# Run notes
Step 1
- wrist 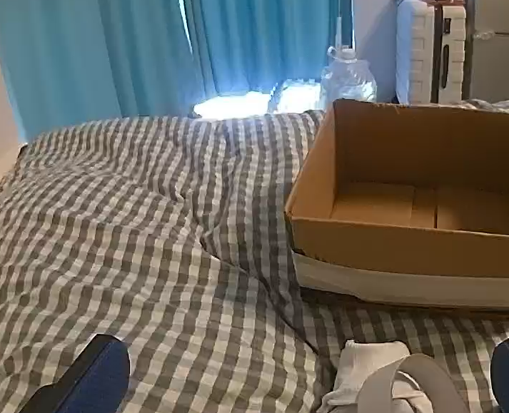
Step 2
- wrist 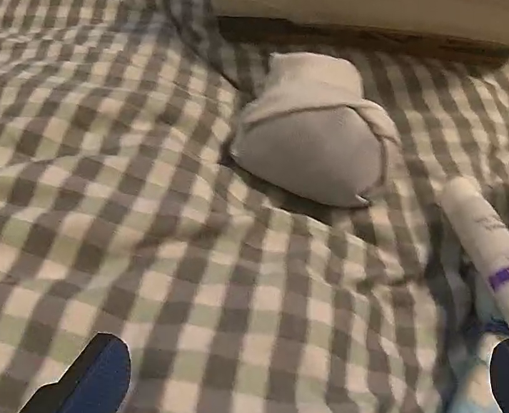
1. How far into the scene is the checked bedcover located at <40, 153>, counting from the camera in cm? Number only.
17.3
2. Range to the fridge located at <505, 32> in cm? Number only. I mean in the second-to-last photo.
172.2
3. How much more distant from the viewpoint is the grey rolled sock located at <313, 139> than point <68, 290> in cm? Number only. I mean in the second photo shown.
6.6
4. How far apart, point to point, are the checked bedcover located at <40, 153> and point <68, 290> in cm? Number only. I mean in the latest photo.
7.3
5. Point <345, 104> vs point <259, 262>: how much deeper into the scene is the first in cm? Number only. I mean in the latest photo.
3.4
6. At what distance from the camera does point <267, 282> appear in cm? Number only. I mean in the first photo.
41.6
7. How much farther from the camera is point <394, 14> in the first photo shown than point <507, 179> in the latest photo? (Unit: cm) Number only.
190.7
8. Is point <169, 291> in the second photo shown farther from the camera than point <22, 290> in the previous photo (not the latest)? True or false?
False.
